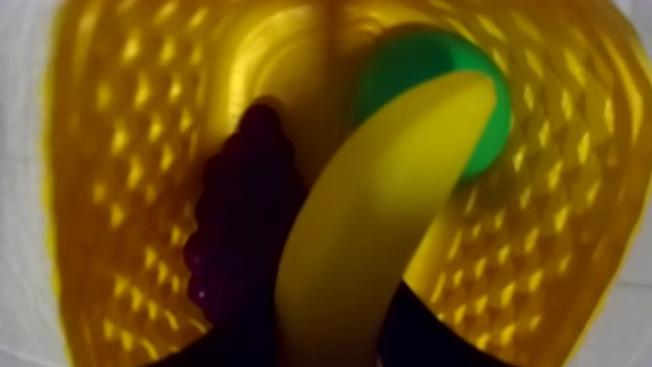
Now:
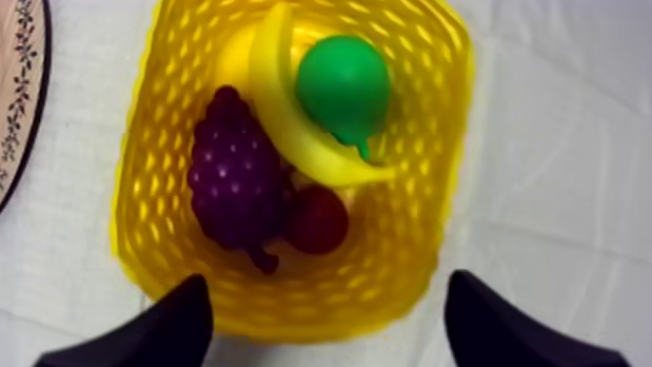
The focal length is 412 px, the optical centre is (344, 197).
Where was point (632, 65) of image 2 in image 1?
out of view
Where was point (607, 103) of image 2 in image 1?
out of view
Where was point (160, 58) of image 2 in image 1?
[88, 158]
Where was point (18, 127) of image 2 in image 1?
out of view
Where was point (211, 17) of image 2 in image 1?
[190, 14]
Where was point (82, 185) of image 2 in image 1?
hidden
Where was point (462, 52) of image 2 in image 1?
[642, 138]
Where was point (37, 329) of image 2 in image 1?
out of view
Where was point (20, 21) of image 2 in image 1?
out of view
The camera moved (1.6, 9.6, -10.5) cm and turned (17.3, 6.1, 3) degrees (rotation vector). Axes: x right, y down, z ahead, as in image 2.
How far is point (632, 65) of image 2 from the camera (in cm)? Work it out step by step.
In image 1: out of view, so can't triangulate
Estimated depth ~ 37.3 cm
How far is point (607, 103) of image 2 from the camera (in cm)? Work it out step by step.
In image 1: out of view, so can't triangulate
Estimated depth ~ 36.6 cm
